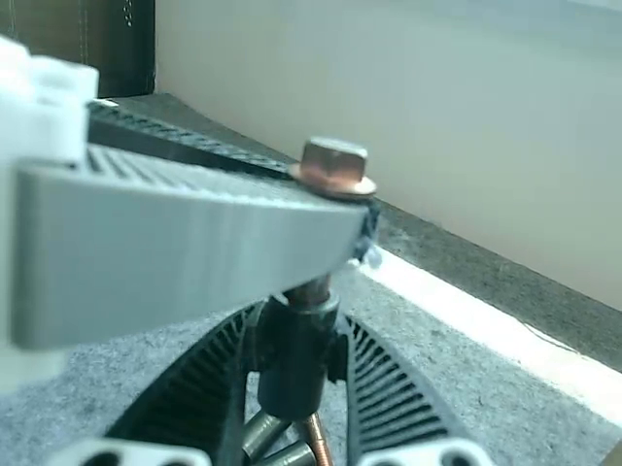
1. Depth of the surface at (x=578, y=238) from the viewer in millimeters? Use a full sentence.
From the viewpoint of this photo, the surface at (x=578, y=238) is 430 mm away.
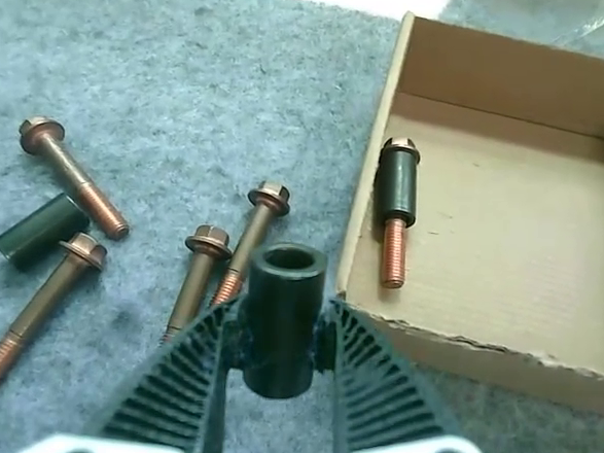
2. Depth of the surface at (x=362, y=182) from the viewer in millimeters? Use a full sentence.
From the viewpoint of this photo, the surface at (x=362, y=182) is 172 mm away.
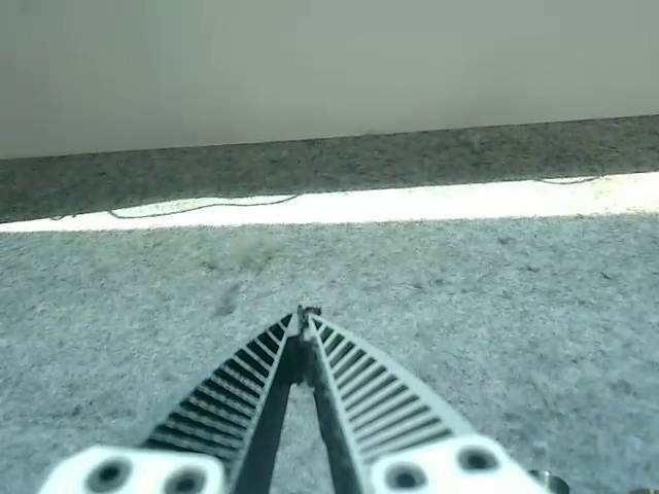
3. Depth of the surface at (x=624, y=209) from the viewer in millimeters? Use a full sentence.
From the viewpoint of this photo, the surface at (x=624, y=209) is 337 mm away.
